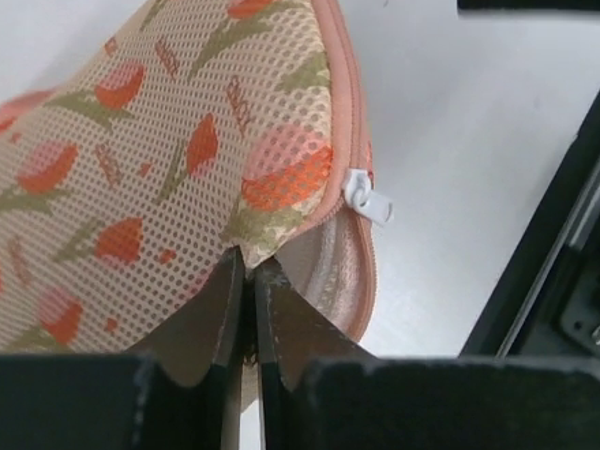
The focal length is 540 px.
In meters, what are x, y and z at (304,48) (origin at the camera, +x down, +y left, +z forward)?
(-0.048, -0.001, 0.144)

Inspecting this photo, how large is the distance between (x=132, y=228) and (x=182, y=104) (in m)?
0.043

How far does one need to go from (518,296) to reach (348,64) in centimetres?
31.1

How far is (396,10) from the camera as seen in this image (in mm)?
395

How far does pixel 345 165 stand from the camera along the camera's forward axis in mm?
138

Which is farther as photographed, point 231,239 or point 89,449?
point 231,239

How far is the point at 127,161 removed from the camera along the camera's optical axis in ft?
0.585

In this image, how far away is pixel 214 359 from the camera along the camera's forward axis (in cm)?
7.7

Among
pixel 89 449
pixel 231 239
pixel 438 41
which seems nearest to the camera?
pixel 89 449

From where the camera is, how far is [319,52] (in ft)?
0.470

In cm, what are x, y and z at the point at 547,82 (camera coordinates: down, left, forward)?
(-11.1, -19.2, 42.6)

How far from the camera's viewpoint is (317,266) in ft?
0.503

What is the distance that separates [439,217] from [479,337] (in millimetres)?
88

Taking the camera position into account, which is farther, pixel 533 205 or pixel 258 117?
pixel 533 205

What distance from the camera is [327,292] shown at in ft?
0.502

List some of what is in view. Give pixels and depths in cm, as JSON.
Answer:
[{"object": "laundry bag", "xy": [130, 162], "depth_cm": 17.8}]

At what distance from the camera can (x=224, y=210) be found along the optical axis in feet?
0.478

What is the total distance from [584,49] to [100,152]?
40.8 cm
